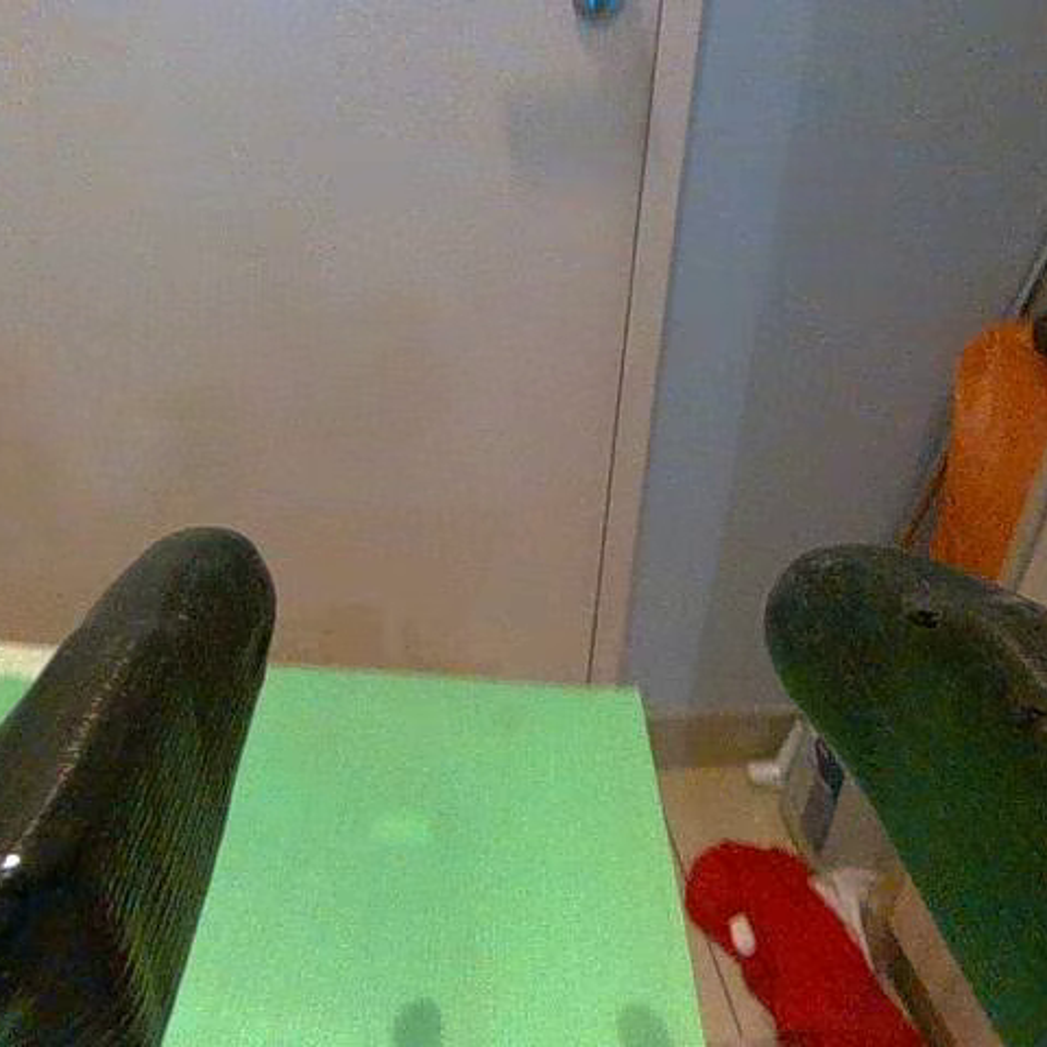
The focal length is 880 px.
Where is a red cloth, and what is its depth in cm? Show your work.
Position in the image: (808, 971)
Edge pixels: (752, 989), (843, 928)
Span in the image = √((843 - 752)² + (989 - 928)²) = 110 px
True span ≈ 11.2 cm
Distance from the camera = focal length · true span / span in the image = 880 · 11.2 / 110 = 89.6 cm
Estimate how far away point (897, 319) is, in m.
0.875
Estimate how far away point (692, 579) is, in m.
0.996
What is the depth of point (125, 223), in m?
0.811
